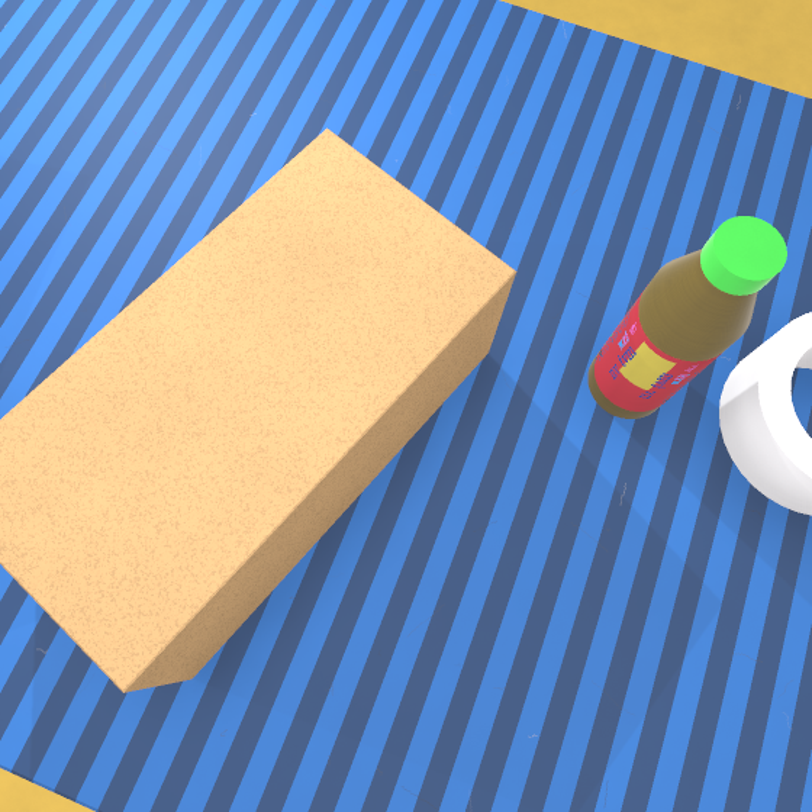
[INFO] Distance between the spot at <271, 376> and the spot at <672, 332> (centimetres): 18.5
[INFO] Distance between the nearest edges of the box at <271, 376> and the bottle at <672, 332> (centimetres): 6.3
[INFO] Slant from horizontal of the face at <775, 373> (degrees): 0
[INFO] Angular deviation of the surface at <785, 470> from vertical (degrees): 0
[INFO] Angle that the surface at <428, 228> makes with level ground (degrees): 0
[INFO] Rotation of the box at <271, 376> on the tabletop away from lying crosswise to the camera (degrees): 49
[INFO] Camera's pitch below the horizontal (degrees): 72
